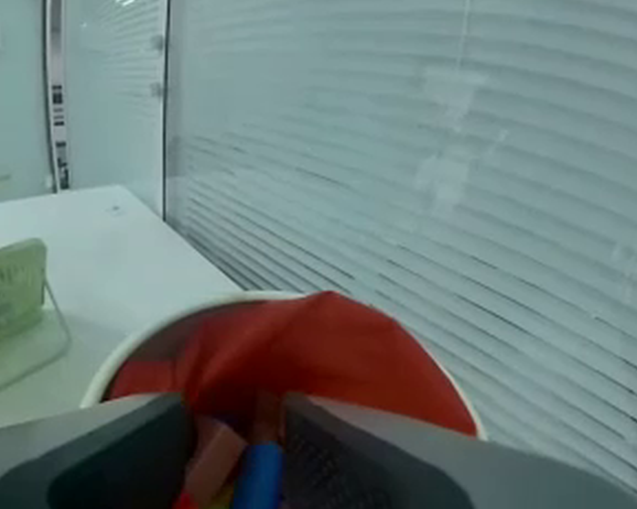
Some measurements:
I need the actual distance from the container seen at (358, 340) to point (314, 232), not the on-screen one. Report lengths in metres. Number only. 0.275
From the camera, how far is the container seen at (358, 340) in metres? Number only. 0.193
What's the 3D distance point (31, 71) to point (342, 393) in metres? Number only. 2.616
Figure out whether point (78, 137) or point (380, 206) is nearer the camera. point (380, 206)
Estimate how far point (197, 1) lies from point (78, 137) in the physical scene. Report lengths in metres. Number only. 0.980
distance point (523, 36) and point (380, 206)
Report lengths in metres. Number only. 0.220
